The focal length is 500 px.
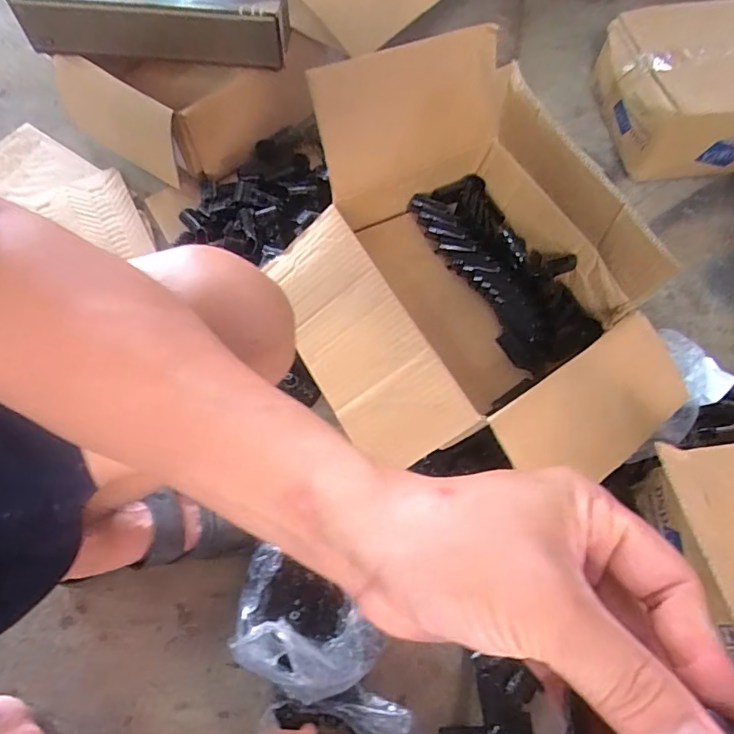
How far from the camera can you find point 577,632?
0.513ft

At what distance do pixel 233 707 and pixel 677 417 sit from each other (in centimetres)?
66.4

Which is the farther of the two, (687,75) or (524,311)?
(687,75)

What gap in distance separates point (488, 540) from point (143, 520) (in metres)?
0.510

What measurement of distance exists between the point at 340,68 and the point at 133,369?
0.431 m

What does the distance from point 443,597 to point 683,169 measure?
106.8 centimetres

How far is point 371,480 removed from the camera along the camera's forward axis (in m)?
0.195

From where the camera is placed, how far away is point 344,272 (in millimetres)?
588

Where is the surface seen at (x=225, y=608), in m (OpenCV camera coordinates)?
(-0.171, 0.293, 0.609)

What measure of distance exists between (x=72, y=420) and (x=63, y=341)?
39 mm

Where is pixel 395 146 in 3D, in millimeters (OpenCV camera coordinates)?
(34, -260, 593)

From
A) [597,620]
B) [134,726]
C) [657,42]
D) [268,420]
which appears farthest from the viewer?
[657,42]

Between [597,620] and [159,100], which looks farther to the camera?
[159,100]

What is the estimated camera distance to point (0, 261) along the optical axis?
233 millimetres

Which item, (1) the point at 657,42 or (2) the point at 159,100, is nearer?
(2) the point at 159,100

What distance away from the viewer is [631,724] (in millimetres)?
155

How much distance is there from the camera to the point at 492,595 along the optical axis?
164 millimetres

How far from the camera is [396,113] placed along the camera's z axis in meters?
0.540

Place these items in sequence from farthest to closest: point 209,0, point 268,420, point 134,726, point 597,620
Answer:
point 209,0
point 134,726
point 268,420
point 597,620

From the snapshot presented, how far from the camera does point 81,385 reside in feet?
0.752

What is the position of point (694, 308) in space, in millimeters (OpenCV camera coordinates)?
(556, -100, 851)

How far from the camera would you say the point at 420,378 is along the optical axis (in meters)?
0.553
